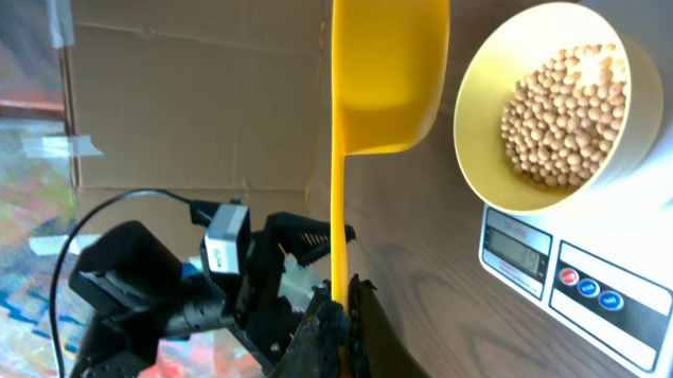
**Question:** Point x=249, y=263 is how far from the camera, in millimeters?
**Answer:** 307 mm.

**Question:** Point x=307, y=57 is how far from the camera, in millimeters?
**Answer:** 915 mm.

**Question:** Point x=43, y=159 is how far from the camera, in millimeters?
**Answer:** 807 mm.

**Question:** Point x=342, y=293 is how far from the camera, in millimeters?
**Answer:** 86 mm.

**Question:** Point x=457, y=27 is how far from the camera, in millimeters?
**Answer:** 385 mm.

